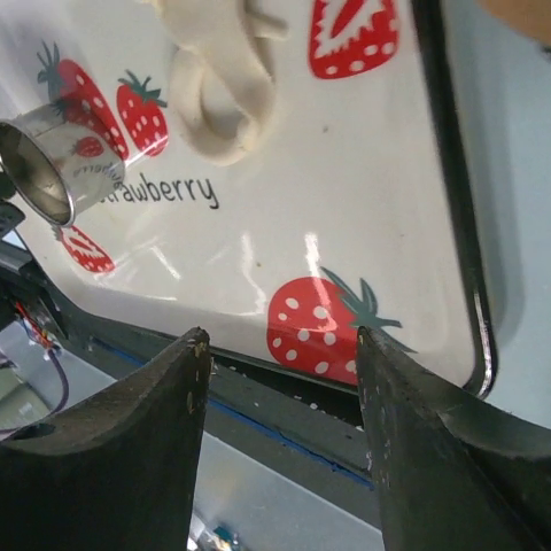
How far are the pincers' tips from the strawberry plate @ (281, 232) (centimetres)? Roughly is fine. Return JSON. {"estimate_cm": 8}
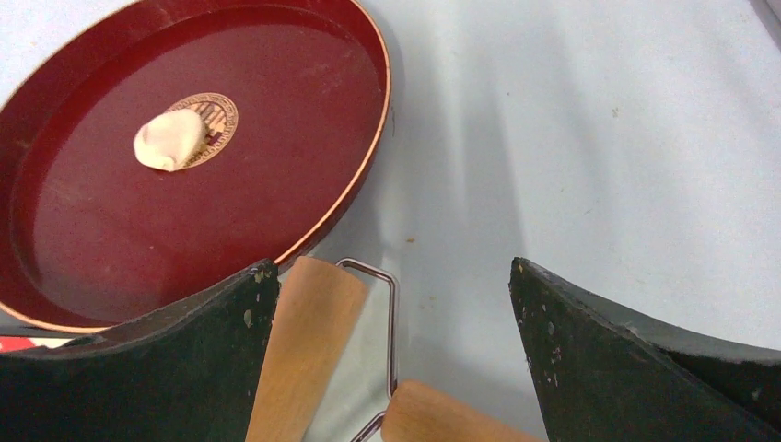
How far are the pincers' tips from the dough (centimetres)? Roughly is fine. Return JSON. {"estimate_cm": 22}
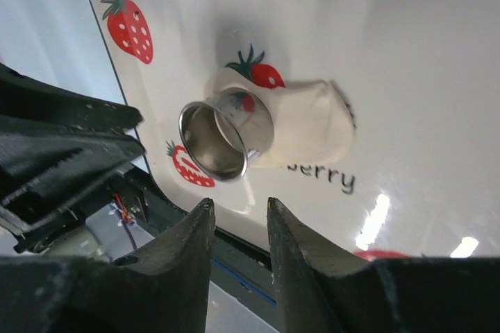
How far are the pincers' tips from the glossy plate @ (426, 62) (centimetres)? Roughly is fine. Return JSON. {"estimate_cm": 11}
